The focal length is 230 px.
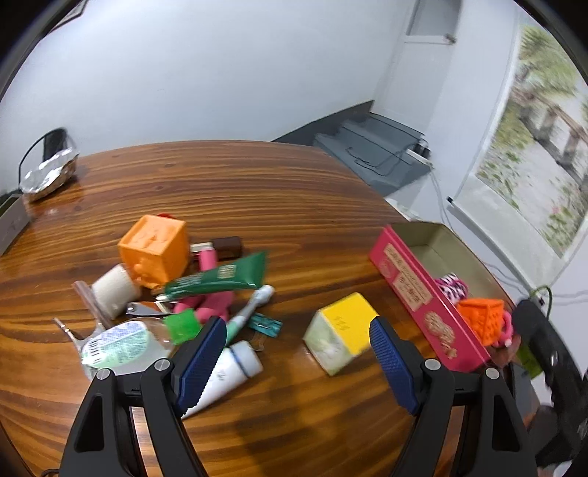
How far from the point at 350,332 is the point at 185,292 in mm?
129

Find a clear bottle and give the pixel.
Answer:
(125,345)

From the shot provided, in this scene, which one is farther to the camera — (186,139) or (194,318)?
(186,139)

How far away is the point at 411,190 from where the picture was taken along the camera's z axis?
1.29 m

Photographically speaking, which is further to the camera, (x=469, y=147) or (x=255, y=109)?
(x=255, y=109)

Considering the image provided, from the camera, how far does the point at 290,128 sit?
167.9cm

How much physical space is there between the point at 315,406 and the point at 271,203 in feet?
1.01

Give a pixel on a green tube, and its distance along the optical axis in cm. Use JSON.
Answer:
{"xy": [217, 279], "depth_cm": 14.7}

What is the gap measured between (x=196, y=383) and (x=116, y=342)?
0.10 metres

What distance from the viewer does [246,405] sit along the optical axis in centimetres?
14.6

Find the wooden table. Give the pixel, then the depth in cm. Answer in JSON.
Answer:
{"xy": [257, 191], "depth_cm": 39.1}

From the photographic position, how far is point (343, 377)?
181 millimetres

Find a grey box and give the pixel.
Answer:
(11, 224)

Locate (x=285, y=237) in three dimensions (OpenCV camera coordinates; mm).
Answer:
(-17, -29, 309)

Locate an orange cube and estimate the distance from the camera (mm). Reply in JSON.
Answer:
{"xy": [155, 249], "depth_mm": 170}

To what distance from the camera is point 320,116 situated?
5.443 ft

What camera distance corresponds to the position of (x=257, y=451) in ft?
0.39

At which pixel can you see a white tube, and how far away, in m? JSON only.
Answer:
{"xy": [228, 374], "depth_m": 0.139}

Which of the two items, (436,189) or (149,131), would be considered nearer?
(436,189)

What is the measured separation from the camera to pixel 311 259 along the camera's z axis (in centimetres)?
28.9

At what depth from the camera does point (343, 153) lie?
60.26 inches

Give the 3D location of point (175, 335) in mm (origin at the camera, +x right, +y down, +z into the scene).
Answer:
(-87, 55, 137)

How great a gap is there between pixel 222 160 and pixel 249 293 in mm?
383
